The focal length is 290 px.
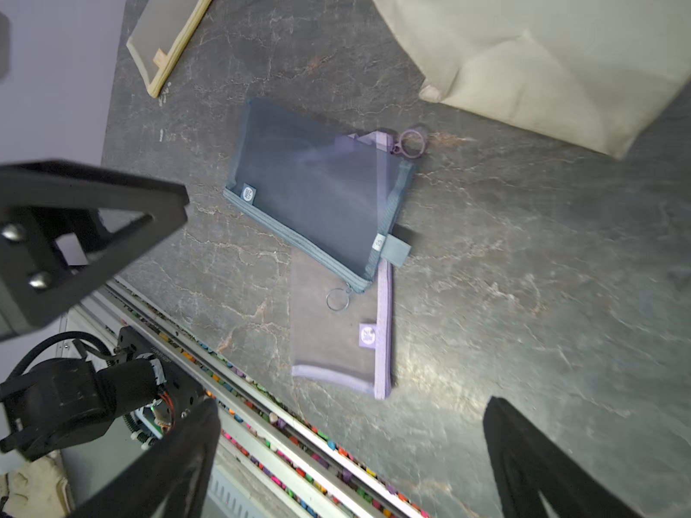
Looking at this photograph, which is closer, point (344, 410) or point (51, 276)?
point (51, 276)

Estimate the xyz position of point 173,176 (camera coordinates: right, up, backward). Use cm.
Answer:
(-24.5, 11.1, -41.7)

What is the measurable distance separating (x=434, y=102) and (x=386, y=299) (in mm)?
164

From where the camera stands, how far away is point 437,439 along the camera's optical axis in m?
0.25

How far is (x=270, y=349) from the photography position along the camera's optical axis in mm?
339

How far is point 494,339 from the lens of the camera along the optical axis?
230 mm

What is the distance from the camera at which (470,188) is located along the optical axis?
0.775ft

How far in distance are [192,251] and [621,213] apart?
1.464ft

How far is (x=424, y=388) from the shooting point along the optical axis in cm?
25.7

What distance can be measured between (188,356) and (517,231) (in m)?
0.45

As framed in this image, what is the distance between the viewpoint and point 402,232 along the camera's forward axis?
0.870 feet

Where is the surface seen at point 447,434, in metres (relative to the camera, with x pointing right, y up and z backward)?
(0.087, -0.138, -0.249)

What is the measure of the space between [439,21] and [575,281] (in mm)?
185

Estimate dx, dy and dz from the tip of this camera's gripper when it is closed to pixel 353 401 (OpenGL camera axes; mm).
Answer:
(6, -82, -194)

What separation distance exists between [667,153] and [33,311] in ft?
1.12

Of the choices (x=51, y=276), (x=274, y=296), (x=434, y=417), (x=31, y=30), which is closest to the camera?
(x=51, y=276)

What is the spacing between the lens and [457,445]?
24.5cm

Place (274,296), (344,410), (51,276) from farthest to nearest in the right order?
(274,296) → (344,410) → (51,276)

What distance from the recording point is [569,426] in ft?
0.69

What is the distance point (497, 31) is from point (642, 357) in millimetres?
217

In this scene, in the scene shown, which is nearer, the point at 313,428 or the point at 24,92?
the point at 313,428

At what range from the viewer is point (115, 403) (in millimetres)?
369

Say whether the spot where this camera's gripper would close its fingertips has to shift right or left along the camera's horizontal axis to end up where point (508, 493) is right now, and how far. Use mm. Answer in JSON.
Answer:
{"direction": "right", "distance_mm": 44}

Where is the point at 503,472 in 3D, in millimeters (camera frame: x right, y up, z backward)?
(46, -58, -85)

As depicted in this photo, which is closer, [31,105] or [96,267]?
[96,267]

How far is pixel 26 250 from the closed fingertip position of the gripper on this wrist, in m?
0.12

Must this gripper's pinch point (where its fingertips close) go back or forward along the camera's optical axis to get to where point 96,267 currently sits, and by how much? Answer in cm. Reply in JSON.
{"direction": "forward", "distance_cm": 2.4}
